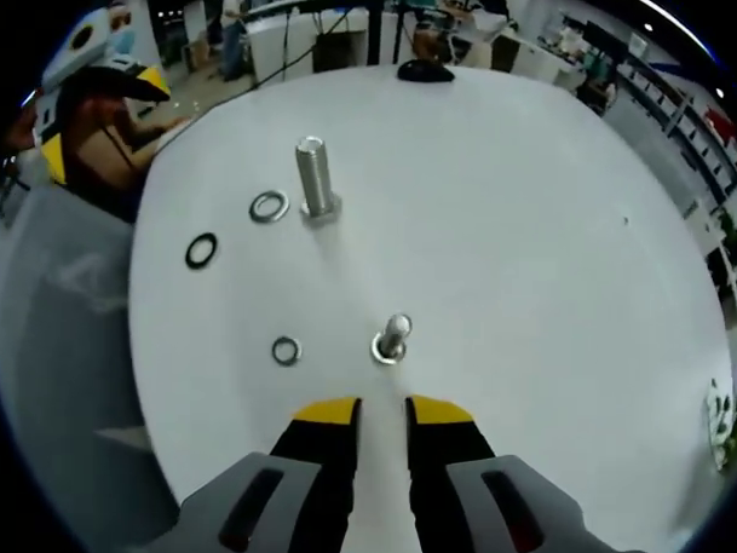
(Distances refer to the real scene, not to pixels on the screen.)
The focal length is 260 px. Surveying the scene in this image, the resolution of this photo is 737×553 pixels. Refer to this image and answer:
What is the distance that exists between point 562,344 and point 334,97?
39.4cm

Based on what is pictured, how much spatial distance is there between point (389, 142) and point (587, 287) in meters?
0.245

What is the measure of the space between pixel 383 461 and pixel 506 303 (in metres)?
0.134

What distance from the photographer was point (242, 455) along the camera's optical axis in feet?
0.383

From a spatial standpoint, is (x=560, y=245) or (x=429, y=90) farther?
(x=429, y=90)

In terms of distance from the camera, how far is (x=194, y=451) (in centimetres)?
11.3

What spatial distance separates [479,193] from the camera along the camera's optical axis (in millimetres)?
214

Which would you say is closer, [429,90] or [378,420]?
[378,420]

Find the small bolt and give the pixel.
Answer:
(392, 334)

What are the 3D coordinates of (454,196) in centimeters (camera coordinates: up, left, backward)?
(7.1, -7.5, -21.0)

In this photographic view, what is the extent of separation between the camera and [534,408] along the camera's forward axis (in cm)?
13.0

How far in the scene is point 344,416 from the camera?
0.085m

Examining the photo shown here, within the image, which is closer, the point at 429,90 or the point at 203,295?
the point at 203,295

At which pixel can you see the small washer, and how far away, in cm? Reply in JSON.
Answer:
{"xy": [287, 349], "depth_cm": 15.0}

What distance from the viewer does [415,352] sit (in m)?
0.150

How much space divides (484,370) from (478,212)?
5.18 inches

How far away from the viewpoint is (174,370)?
5.43 inches

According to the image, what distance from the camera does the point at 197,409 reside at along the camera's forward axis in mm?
127

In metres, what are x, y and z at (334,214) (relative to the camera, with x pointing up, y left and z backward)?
(0.048, 0.026, -0.194)
